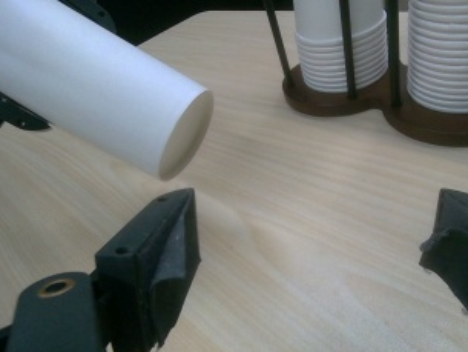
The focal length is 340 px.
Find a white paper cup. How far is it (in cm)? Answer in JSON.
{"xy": [40, 53], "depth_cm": 14.1}
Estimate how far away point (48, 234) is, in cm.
25.1
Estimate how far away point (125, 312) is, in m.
0.07
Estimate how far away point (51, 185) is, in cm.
30.2
